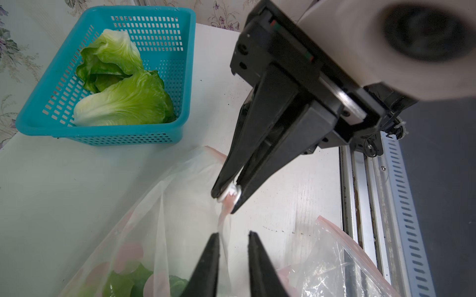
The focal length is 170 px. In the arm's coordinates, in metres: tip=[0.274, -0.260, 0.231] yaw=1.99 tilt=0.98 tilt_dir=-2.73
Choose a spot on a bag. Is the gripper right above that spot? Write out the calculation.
Bag: pixel (142, 262)
Going straight down, the gripper lands at: (233, 244)
Error right in the picture ≈ -0.146 m
Error up in the picture ≈ -0.025 m
Picture right, in the arm's axes = (cos(yaw), sin(yaw)) = (cos(1.99), sin(1.99)) = (-0.407, 0.913)
Picture up, in the arm's axes = (-sin(yaw), cos(yaw)) = (-0.913, -0.407)
Move = error right × picture right + error up × picture up = -0.146 × (-0.407, 0.913) + (-0.025) × (-0.913, -0.407) = (0.082, -0.123) m
Goal = tip + move = (0.274, -0.260) + (0.082, -0.123) = (0.356, -0.383) m
Length of the move = √(0.082² + (-0.123)²) = 0.148 m
Lined up (within 0.02 m)? 0.148 ≥ 0.02, so no
